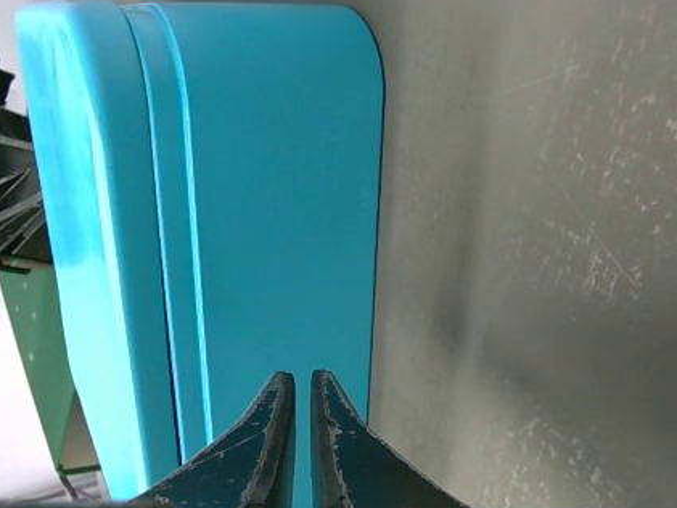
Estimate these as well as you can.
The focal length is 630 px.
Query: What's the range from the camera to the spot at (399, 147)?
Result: roughly 6.4in
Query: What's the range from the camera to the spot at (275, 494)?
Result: roughly 3.4in
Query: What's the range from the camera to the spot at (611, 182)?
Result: roughly 4.4in
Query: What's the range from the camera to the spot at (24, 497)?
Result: roughly 32.8in
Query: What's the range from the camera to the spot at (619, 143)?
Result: roughly 4.3in
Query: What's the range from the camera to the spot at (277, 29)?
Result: roughly 5.6in
